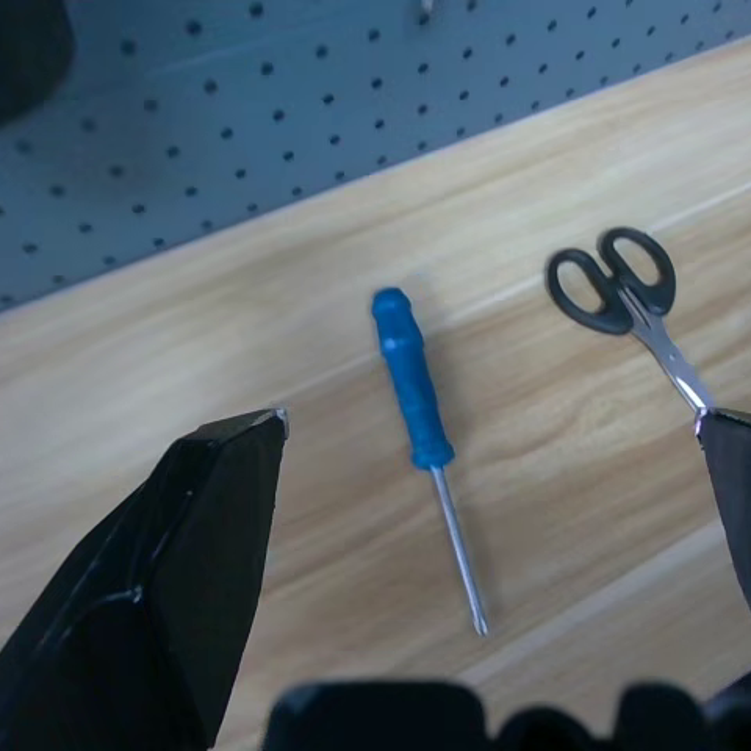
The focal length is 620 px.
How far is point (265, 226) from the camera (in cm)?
33.7
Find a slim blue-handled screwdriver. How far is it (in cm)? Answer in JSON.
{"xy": [401, 340], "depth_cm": 28.0}
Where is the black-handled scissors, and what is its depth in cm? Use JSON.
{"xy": [634, 309], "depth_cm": 30.7}
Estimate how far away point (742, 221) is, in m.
0.34
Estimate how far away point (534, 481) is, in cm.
26.9
